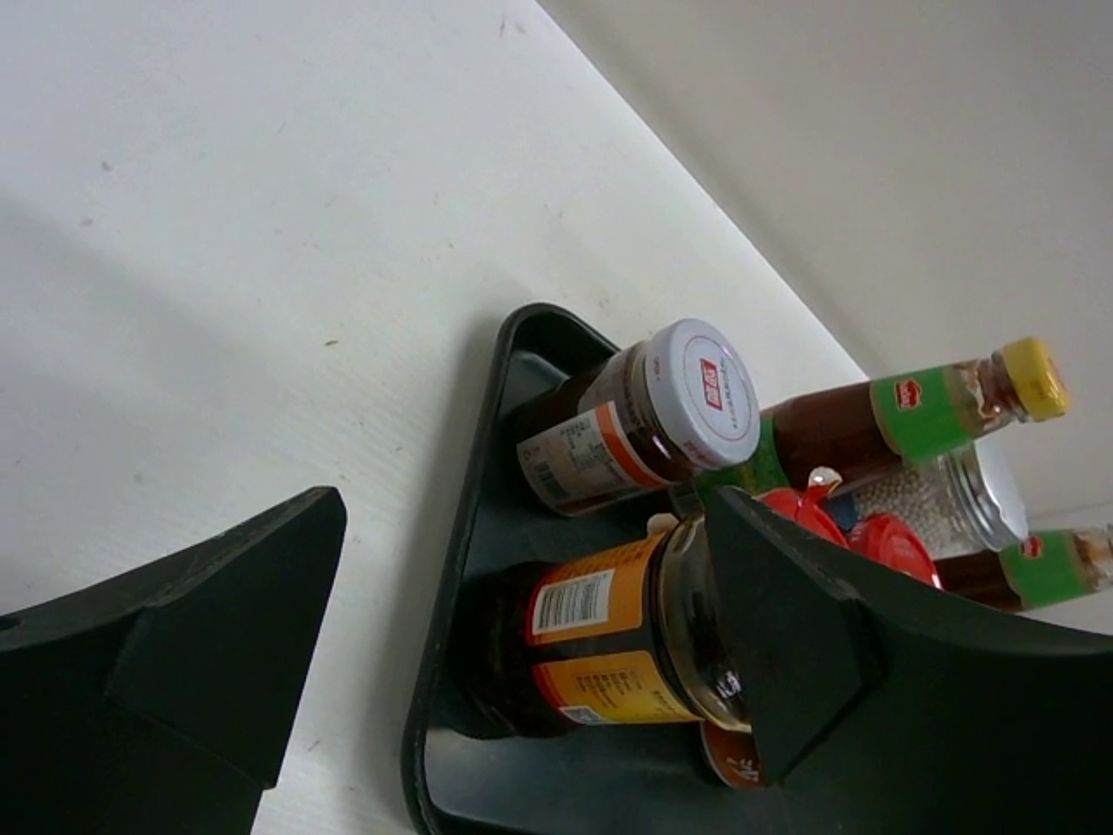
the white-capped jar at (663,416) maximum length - 10.5 cm
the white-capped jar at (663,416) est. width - 5.6 cm
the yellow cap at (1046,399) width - 1.7 cm
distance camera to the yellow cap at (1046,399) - 25.6 cm
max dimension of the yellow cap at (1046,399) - 3.2 cm
